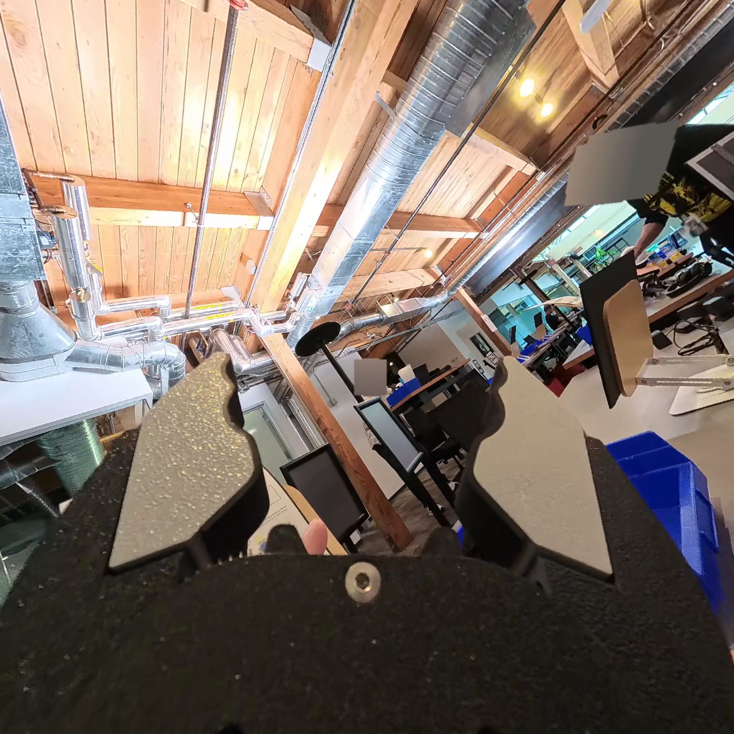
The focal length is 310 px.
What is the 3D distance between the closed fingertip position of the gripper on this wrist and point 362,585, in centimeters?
10.3

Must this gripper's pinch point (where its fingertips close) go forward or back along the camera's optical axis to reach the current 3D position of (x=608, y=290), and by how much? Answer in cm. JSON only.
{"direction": "forward", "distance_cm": 58.0}

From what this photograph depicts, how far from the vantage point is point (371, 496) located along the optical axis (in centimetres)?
312.9

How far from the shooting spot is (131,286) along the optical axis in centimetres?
289.3

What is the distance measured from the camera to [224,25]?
180.8 centimetres

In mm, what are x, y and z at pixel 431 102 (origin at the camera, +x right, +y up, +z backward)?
(428, 1758, -2048)

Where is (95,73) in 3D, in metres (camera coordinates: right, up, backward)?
(-1.469, 1.591, -1.667)

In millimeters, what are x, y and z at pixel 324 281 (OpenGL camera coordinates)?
(-450, 902, -3253)

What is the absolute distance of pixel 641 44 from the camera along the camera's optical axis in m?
4.125

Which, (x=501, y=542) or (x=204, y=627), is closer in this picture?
(x=204, y=627)

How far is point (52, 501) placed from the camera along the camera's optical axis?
4.323 m

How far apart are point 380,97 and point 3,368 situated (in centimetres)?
322.7

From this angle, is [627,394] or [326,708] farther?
[627,394]

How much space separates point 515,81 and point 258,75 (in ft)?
10.172

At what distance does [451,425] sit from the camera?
1528 mm

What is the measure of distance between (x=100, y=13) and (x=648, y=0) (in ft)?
18.742

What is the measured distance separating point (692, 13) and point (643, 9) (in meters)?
0.606

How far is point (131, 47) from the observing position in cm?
166.9

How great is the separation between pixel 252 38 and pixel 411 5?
3.242ft

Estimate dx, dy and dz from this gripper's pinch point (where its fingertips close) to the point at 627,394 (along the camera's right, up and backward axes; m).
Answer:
(0.609, -0.073, -0.576)

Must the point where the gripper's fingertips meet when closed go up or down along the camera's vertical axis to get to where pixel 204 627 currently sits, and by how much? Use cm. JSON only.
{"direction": "down", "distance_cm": 4.5}

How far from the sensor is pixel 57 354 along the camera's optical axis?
2207mm

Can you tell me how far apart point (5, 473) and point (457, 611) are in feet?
15.876

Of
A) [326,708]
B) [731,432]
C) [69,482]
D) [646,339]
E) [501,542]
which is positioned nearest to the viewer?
[326,708]

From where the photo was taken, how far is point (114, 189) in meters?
2.063

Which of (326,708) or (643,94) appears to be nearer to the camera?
(326,708)

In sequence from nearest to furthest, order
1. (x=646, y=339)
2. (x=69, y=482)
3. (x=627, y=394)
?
(x=627, y=394) → (x=646, y=339) → (x=69, y=482)
